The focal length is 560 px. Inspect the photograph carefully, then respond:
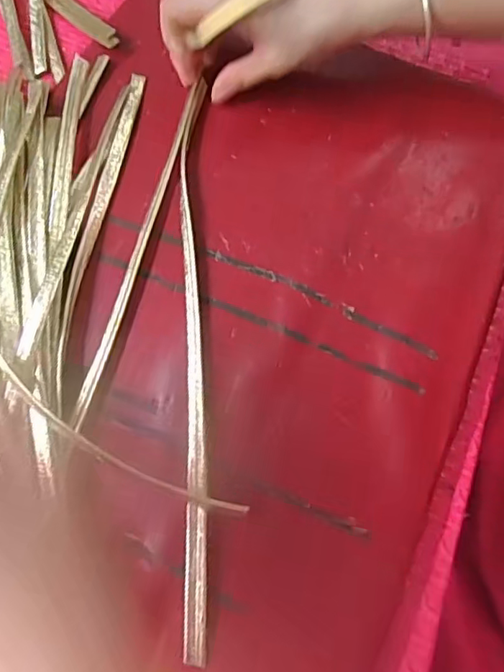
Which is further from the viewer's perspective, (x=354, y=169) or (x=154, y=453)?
(x=354, y=169)

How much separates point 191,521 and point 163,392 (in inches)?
2.45

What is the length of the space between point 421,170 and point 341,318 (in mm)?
109

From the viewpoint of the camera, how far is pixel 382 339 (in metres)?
0.310

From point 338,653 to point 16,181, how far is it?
0.293 metres

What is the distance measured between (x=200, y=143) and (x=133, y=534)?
0.715 feet

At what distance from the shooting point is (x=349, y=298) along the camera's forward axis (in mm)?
315

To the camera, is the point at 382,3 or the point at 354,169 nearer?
the point at 382,3

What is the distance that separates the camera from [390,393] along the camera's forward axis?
304 millimetres

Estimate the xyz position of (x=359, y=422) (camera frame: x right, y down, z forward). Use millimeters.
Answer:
(56, 42, 303)

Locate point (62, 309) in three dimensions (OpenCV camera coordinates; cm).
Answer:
(-10.2, -1.8, 31.1)

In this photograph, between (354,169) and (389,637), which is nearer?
(389,637)

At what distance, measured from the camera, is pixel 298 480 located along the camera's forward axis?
11.74 inches

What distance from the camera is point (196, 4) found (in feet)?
0.918

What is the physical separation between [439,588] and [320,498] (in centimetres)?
7.5

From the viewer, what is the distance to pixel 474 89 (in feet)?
1.137

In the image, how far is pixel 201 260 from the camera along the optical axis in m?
0.320

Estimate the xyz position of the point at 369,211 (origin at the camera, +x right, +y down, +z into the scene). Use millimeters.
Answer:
(72, -77, 328)

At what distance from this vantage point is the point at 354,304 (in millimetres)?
315

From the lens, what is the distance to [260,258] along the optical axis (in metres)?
0.322

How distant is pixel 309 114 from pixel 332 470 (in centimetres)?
21.3
